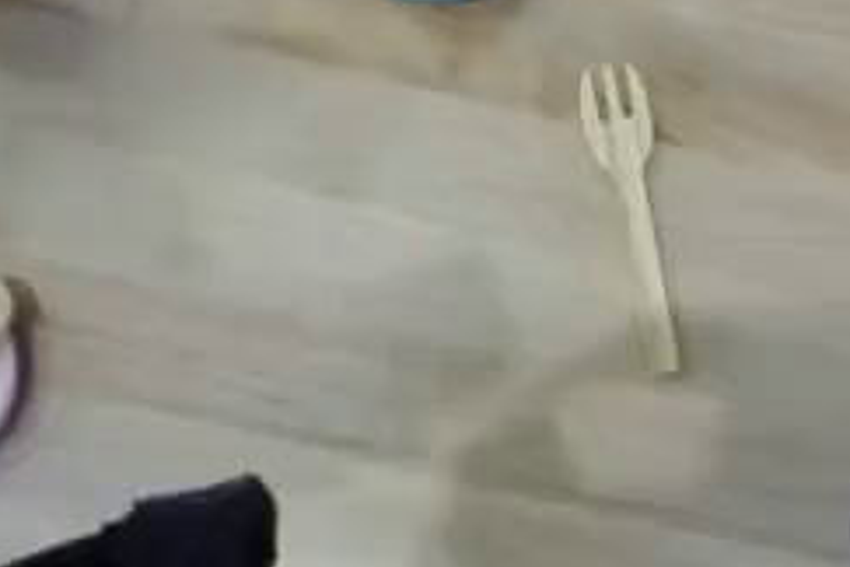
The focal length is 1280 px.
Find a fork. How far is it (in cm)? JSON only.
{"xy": [617, 120], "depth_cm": 46.1}
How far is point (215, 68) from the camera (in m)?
0.464
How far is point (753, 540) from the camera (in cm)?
47.0
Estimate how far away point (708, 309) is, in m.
0.468
